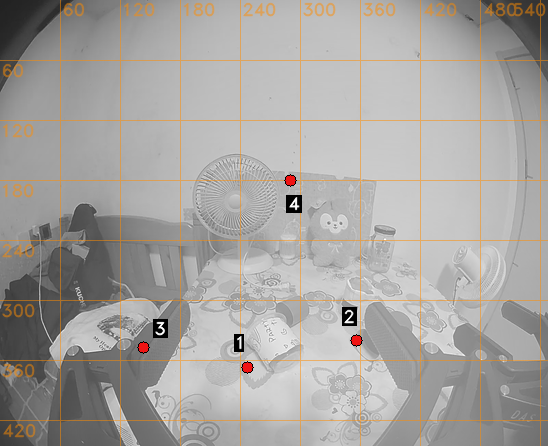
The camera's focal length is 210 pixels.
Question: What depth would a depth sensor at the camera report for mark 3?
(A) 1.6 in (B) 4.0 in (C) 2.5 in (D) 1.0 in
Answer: (C) 2.5 in

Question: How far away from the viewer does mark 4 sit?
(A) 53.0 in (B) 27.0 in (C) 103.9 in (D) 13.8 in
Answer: (B) 27.0 in

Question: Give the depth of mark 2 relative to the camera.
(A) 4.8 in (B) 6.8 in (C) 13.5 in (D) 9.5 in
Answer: (C) 13.5 in

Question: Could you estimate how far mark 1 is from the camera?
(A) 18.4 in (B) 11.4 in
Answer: (B) 11.4 in

